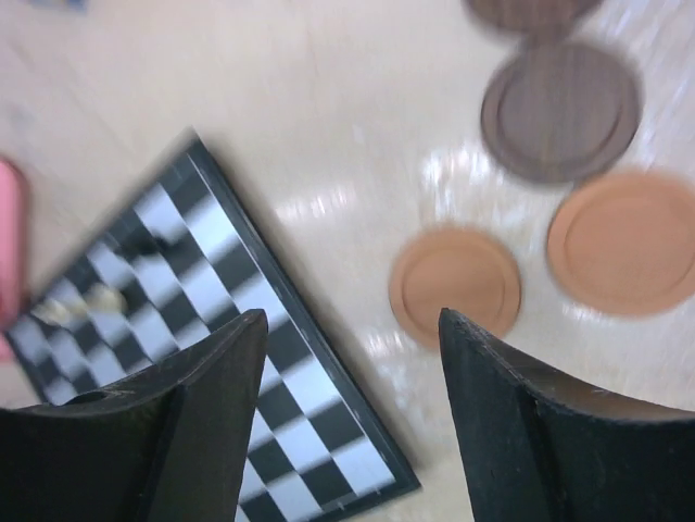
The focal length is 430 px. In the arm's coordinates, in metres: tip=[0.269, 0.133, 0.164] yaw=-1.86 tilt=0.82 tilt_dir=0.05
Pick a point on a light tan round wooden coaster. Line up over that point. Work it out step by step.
Light tan round wooden coaster: pixel (457, 269)
Where the gripper would land: (430, 267)
Error right in the image ≈ 0.019 m
Error up in the image ≈ 0.000 m
Image right, in the arm's axes = (cos(yaw), sin(yaw)) = (cos(-1.86), sin(-1.86)) = (-0.285, -0.958)
Image up, in the arm's axes = (-sin(yaw), cos(yaw)) = (0.958, -0.285)
Move = error right * image right + error up * image up = 0.019 * (-0.285, -0.958) + 0.000 * (0.958, -0.285) = (-0.005, -0.018) m
Target = tip + move = (0.269, 0.133) + (-0.005, -0.018) = (0.264, 0.115) m
Distance to move = sqrt((-0.005)^2 + (-0.018)^2) = 0.019 m
Lined up before moving (within 0.02 m)? 0.019 < 0.02, so yes
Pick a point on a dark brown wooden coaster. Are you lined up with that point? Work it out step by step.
Dark brown wooden coaster: pixel (560, 114)
Where the gripper would land: (430, 267)
Error right in the image ≈ 0.078 m
Error up in the image ≈ 0.097 m
Image right, in the arm's axes = (cos(yaw), sin(yaw)) = (cos(-1.86), sin(-1.86)) = (-0.285, -0.958)
Image up, in the arm's axes = (-sin(yaw), cos(yaw)) = (0.958, -0.285)
Move = error right * image right + error up * image up = 0.078 * (-0.285, -0.958) + 0.097 * (0.958, -0.285) = (0.071, -0.102) m
Target = tip + move = (0.269, 0.133) + (0.071, -0.102) = (0.340, 0.031) m
Distance to move = sqrt(0.071^2 + (-0.102)^2) = 0.124 m
Lined up (within 0.02 m)? 0.124 >= 0.02, so no
